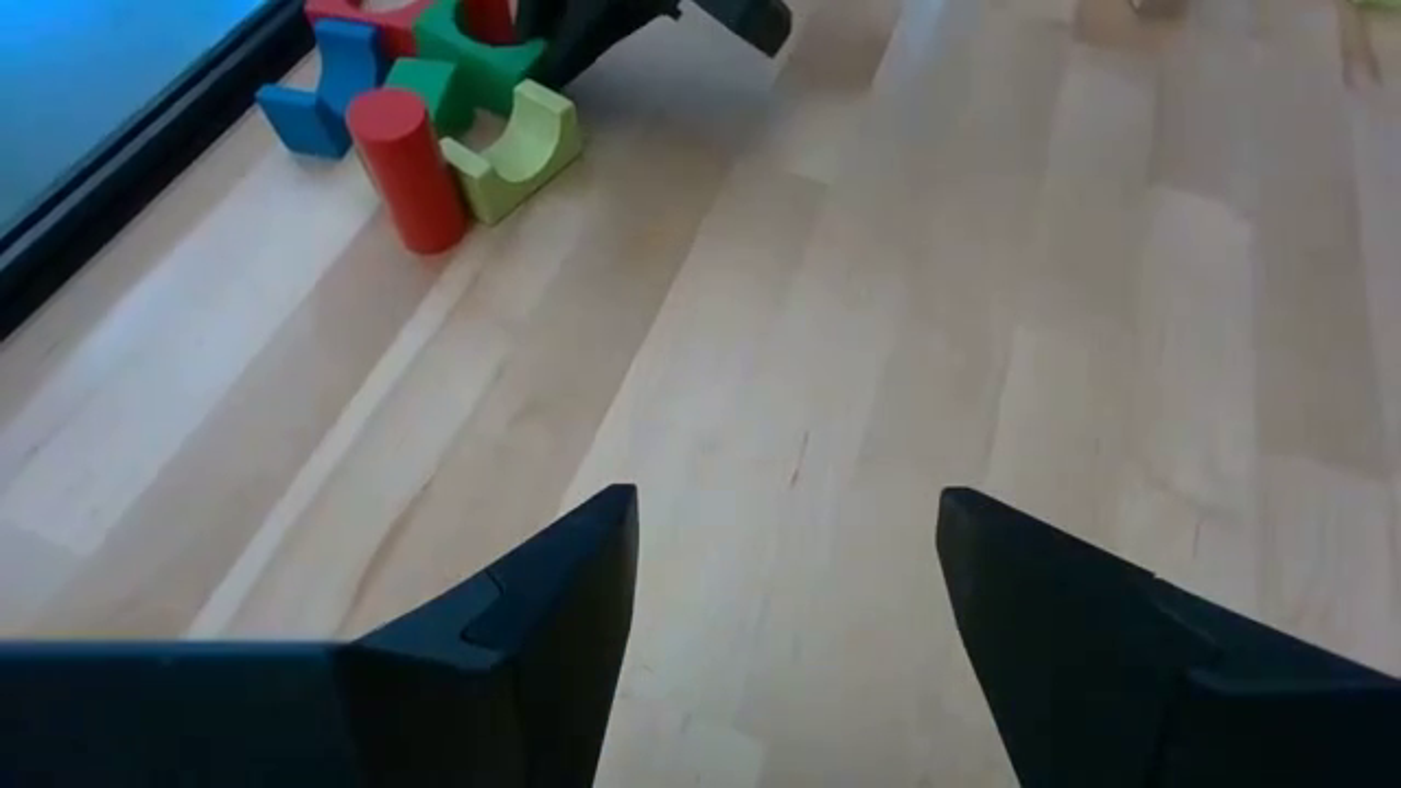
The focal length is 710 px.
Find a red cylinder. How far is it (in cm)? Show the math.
Location: (386, 117)
Edge pixels: (374, 90), (446, 248)
Span in the image = sqrt((446 - 374)^2 + (248 - 90)^2) = 174 px
True span: about 6.5 cm
Depth = focal length * true span / span in the image = 710 * 6.5 / 174 = 26.5 cm
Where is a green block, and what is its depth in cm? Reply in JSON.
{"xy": [504, 174], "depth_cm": 30.8}
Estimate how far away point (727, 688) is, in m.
0.220
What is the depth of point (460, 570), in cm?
23.6
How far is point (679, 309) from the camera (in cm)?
29.1
